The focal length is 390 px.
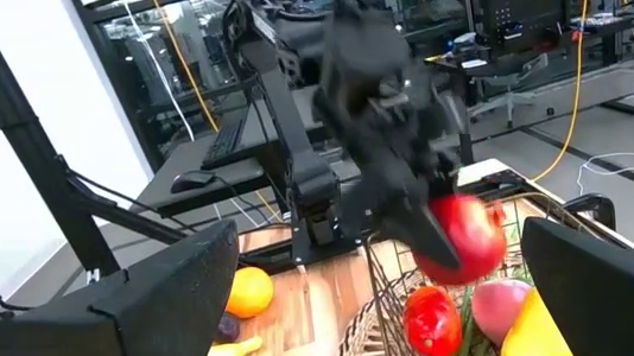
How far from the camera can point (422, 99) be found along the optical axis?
308mm

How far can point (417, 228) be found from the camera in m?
0.29

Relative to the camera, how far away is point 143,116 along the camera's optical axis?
365.7cm

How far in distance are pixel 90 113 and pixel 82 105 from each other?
90 mm

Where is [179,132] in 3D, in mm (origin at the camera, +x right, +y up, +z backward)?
(-1290, 437, -3747)

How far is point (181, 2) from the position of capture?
333.5cm

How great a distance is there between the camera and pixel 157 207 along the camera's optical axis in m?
1.01

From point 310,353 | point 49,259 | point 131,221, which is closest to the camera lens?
point 310,353

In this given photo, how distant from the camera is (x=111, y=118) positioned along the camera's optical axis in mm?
3477

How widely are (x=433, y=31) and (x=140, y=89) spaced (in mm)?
2733

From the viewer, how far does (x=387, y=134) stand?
0.999 ft

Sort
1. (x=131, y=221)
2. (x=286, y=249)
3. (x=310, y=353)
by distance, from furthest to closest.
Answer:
1. (x=286, y=249)
2. (x=131, y=221)
3. (x=310, y=353)

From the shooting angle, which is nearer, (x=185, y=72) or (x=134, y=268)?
(x=134, y=268)

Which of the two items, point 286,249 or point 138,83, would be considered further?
point 138,83

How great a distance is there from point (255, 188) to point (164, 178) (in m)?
0.31

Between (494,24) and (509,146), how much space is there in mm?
1043

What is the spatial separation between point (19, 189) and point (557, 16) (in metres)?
3.72

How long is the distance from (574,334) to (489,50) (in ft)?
7.83

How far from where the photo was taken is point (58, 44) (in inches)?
121.28

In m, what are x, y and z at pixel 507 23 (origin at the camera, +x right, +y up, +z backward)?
(1.059, 0.862, -2.020)

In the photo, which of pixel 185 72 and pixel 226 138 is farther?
pixel 185 72

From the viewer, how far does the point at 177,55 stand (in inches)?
137.75

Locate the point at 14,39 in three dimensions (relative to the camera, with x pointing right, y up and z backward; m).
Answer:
(-2.050, 0.944, -2.749)
